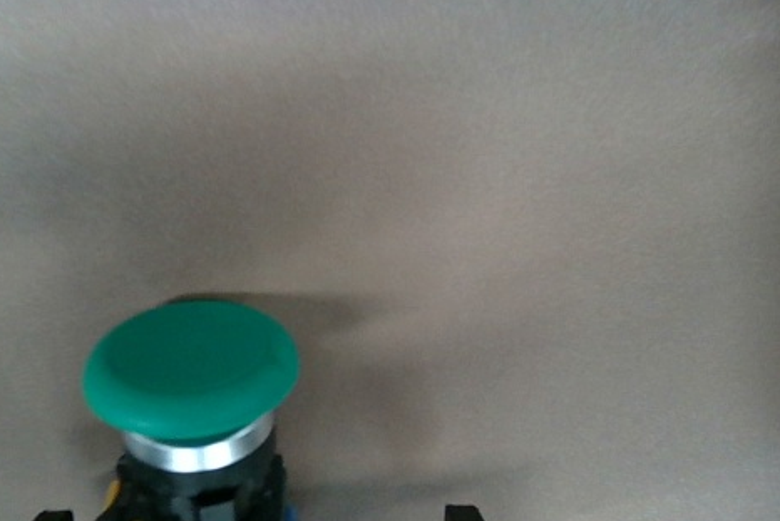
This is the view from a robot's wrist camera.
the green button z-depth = 115 millimeters
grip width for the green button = 38 millimeters
